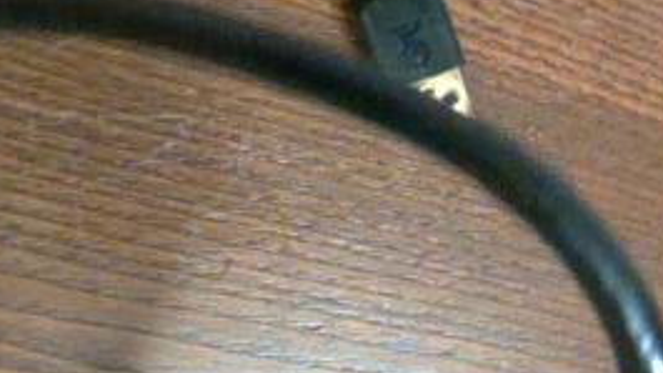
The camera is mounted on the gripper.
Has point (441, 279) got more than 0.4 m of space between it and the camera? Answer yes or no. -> No
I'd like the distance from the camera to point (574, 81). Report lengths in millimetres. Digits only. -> 189
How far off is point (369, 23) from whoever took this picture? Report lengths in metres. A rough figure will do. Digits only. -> 0.16
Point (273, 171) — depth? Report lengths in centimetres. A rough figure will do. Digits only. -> 16
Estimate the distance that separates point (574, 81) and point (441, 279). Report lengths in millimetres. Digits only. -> 52
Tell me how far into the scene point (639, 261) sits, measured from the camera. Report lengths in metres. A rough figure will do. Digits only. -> 0.21
